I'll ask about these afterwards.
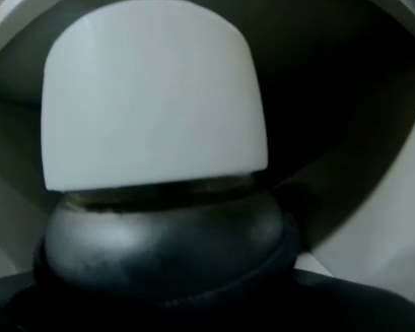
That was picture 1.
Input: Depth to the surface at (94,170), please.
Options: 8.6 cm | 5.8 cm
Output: 5.8 cm
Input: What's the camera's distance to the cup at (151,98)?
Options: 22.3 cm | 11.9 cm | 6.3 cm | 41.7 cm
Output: 6.3 cm
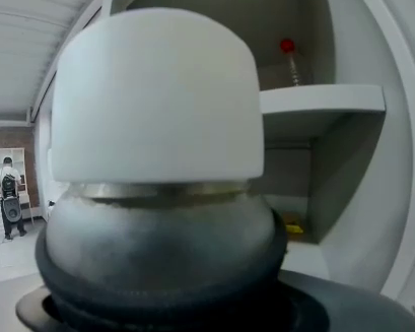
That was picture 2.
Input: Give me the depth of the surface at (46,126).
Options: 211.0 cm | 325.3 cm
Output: 211.0 cm
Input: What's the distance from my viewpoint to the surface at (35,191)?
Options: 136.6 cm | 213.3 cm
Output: 213.3 cm
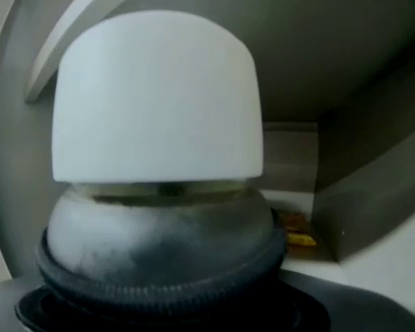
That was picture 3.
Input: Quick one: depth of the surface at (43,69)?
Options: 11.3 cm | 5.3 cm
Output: 5.3 cm
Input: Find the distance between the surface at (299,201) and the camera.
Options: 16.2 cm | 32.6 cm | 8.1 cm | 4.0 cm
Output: 32.6 cm
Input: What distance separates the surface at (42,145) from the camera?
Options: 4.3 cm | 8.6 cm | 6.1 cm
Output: 8.6 cm
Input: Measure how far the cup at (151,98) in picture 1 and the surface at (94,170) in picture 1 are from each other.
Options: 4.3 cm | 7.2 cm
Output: 4.3 cm
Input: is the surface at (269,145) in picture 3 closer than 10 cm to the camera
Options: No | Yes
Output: No
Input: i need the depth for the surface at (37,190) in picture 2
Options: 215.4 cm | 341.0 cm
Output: 215.4 cm
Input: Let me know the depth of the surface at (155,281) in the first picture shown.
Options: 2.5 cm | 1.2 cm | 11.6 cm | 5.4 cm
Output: 5.4 cm
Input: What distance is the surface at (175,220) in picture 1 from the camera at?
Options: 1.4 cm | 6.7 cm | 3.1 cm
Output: 6.7 cm
